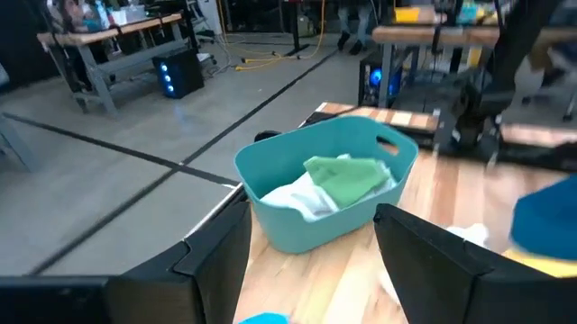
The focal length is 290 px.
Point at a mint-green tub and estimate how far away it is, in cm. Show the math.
Pixel: (269, 161)
Edge pixels: (313, 125), (357, 228)
Size in the image = sqrt((357 - 313)**2 + (228 - 125)**2) = 112 px
Physical size ~ 20.9 cm
Distance = focal length * physical size / size in the image = 290 * 20.9 / 112 = 54.1 cm
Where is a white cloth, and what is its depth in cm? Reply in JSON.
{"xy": [301, 196], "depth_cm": 45.6}
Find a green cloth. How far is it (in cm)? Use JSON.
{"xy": [347, 176], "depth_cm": 48.7}
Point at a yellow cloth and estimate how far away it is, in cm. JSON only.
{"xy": [560, 268], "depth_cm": 34.6}
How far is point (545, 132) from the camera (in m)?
0.665
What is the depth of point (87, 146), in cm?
269.7
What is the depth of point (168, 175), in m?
2.192
